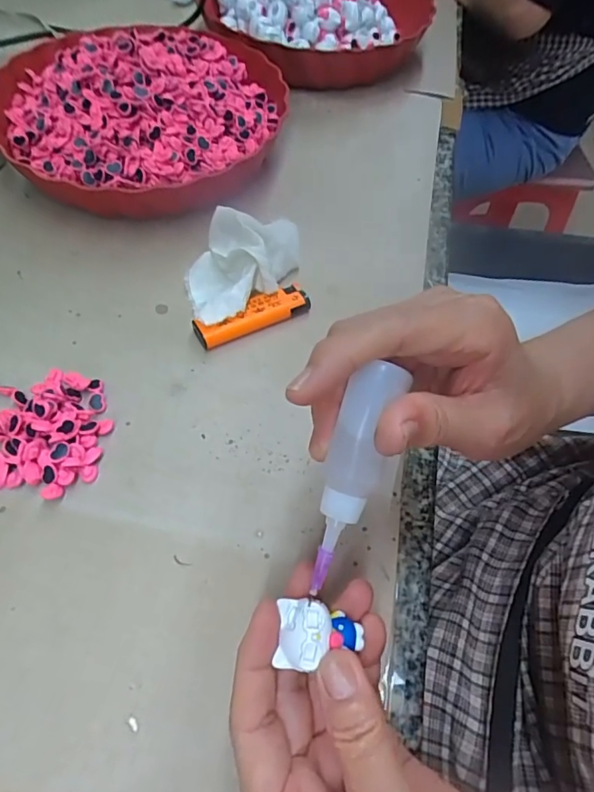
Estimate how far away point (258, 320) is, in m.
0.332
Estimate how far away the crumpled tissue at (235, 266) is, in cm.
34.7
